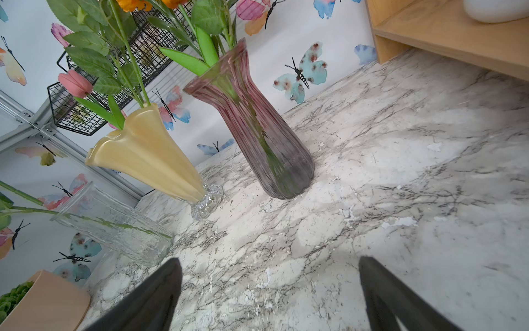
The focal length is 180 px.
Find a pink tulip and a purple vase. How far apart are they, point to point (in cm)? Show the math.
Pink tulip: at (78, 85), depth: about 33.8 cm
Purple vase: at (280, 160), depth: about 27.2 cm
Offset across the image: about 38.8 cm
Depth offset = 33.8 - 27.2 = 6.6 cm
Straight-line distance = sqrt(offset across the image^2 + depth offset^2) = sqrt(38.8^2 + 6.6^2) = 39.4 cm
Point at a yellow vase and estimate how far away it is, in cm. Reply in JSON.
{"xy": [140, 151], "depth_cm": 30.4}
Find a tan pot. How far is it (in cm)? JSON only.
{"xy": [52, 308], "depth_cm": 37.6}
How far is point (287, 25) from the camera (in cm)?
44.6
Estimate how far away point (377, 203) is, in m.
0.228
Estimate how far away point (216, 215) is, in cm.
40.1
